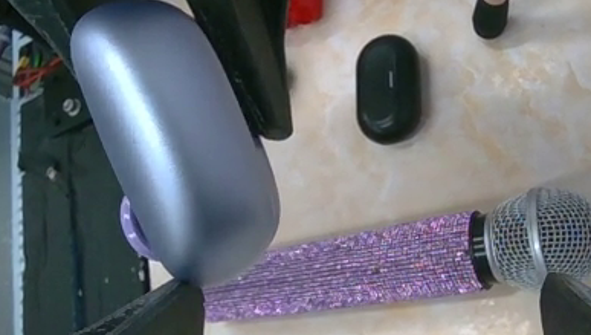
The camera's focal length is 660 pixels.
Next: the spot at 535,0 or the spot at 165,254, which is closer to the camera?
The closer one is the spot at 165,254.
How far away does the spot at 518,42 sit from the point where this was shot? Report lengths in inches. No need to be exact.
Approximately 14 inches.
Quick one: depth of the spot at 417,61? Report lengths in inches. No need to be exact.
I'd estimate 15 inches.
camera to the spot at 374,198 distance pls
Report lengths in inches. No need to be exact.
Around 15 inches.
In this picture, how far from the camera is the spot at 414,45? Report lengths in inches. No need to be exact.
About 16 inches.
